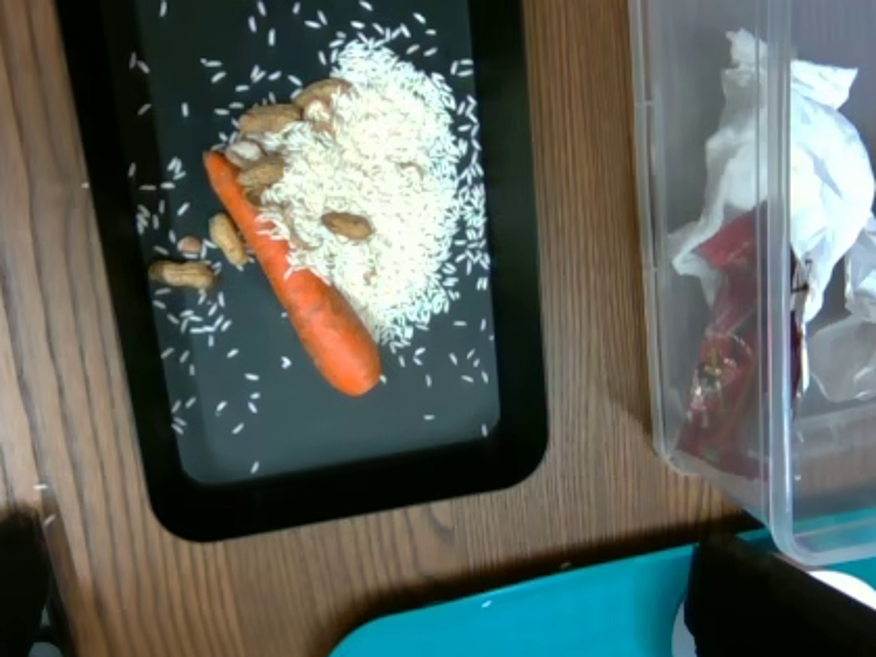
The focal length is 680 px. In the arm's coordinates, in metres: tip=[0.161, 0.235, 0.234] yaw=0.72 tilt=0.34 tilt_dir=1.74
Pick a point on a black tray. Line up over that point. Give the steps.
Black tray: pixel (443, 434)
Where the gripper would land: (277, 309)
Gap right in the picture ~ 0.086 m
Gap up in the picture ~ -0.069 m
Picture right, in the arm's axes = (cos(yaw), sin(yaw)) = (cos(0.72), sin(0.72)) = (0.752, 0.659)
Picture up, in the arm's axes = (-sin(yaw), cos(yaw)) = (-0.659, 0.752)
Move = gap right * picture right + gap up * picture up = 0.086 * (0.752, 0.659) + (-0.069) * (-0.659, 0.752) = (0.110, 0.005) m
New position = tip + move = (0.161, 0.235) + (0.110, 0.005) = (0.271, 0.240) m
Distance to move = sqrt(0.110**2 + 0.005**2) = 0.110 m
Lined up before moving (within 0.02 m)? 0.110 >= 0.02, so no
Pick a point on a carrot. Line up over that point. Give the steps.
Carrot: pixel (336, 341)
Where the gripper would land: (277, 309)
Gap right in the picture ~ 0.026 m
Gap up in the picture ~ -0.012 m
Picture right, in the arm's axes = (cos(yaw), sin(yaw)) = (cos(0.72), sin(0.72)) = (0.752, 0.659)
Picture up, in the arm's axes = (-sin(yaw), cos(yaw)) = (-0.659, 0.752)
Move = gap right * picture right + gap up * picture up = 0.026 * (0.752, 0.659) + (-0.012) * (-0.659, 0.752) = (0.027, 0.008) m
New position = tip + move = (0.161, 0.235) + (0.027, 0.008) = (0.188, 0.243) m
Distance to move = sqrt(0.027**2 + 0.008**2) = 0.028 m
Lined up before moving (within 0.02 m)? 0.028 >= 0.02, so no
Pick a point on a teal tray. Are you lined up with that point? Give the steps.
Teal tray: pixel (568, 630)
Where the gripper would land: (277, 309)
Gap right in the picture ~ 0.165 m
Gap up in the picture ~ -0.193 m
Picture right, in the arm's axes = (cos(yaw), sin(yaw)) = (cos(0.72), sin(0.72)) = (0.752, 0.659)
Picture up, in the arm's axes = (-sin(yaw), cos(yaw)) = (-0.659, 0.752)
Move = gap right * picture right + gap up * picture up = 0.165 * (0.752, 0.659) + (-0.193) * (-0.659, 0.752) = (0.251, -0.036) m
New position = tip + move = (0.161, 0.235) + (0.251, -0.036) = (0.412, 0.199) m
Distance to move = sqrt(0.251**2 + (-0.036)**2) = 0.254 m
Lined up (within 0.02 m)? 0.254 >= 0.02, so no
